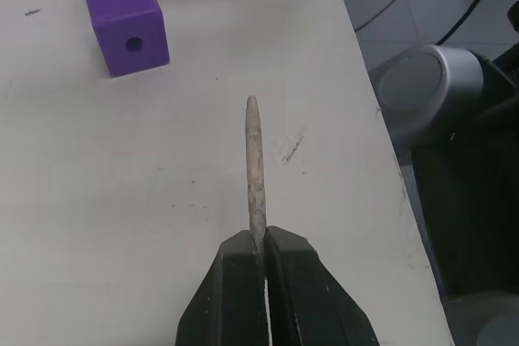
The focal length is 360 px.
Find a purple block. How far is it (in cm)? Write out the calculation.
Location: (127, 16)
Edges: (96, 34), (163, 17)
Span in the image = sqrt((163 - 96)^2 + (34 - 17)^2) = 69 px
Real span ≈ 2.8 cm
Distance from the camera = focal length * real span / span in the image = 360 * 2.8 / 69 = 14.6 cm
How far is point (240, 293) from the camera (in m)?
0.067
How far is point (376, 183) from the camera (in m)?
0.146
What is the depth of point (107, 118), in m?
0.157
